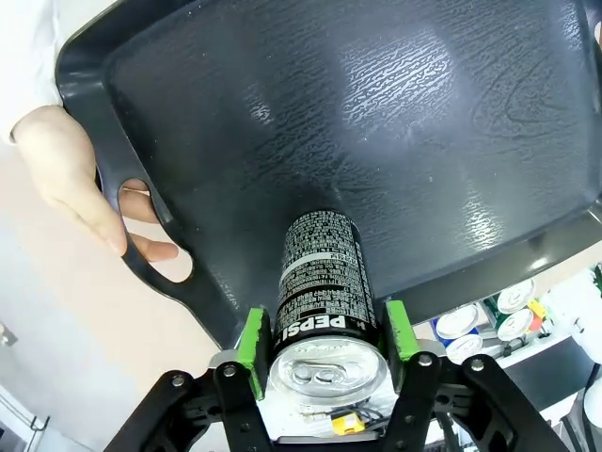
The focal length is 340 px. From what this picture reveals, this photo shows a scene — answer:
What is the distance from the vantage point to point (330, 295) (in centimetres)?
14.2

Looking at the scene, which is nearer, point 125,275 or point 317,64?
point 317,64

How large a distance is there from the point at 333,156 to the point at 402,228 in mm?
83

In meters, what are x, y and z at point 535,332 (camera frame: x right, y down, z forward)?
(0.643, 0.281, 0.749)

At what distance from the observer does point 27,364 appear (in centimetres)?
214.4

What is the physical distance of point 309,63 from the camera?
0.20 metres

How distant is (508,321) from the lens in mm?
335

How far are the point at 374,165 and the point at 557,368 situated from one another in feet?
3.28

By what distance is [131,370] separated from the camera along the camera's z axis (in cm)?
59.0

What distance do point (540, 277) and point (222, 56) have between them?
0.58 meters

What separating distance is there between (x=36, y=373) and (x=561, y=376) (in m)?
3.58

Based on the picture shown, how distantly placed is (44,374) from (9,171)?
2.88 meters

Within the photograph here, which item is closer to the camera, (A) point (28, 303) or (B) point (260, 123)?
(B) point (260, 123)

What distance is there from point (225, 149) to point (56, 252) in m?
0.42

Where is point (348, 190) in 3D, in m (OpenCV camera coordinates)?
(0.035, -0.029, 0.246)

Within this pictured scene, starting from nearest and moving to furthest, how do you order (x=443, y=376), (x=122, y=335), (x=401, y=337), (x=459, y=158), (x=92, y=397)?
(x=443, y=376) < (x=401, y=337) < (x=459, y=158) < (x=122, y=335) < (x=92, y=397)

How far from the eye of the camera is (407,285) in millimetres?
296

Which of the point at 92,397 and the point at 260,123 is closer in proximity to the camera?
the point at 260,123

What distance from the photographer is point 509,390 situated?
0.08 metres

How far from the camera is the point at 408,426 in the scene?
76mm

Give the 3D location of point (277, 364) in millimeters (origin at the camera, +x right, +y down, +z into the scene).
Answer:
(-9, 53, 126)

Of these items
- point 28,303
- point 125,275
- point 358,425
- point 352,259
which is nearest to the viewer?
point 352,259

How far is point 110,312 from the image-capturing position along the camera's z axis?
510 mm
